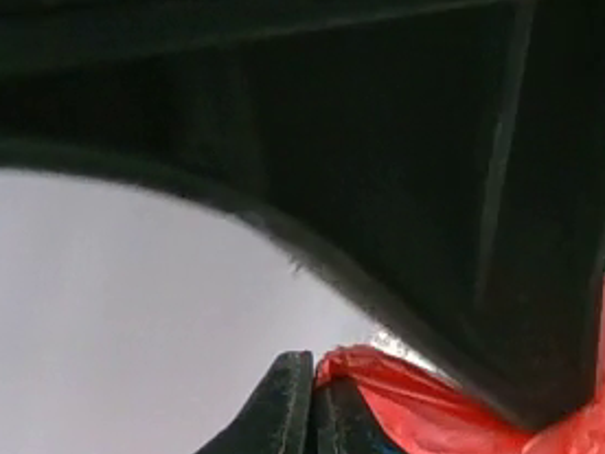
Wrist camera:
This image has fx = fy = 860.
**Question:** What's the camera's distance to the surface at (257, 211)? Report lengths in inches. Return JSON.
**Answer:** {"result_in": 4.0}

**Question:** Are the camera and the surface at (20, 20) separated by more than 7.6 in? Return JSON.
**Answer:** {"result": false}

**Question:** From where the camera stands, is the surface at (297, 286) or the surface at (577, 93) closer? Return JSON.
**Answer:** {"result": "surface at (577, 93)"}

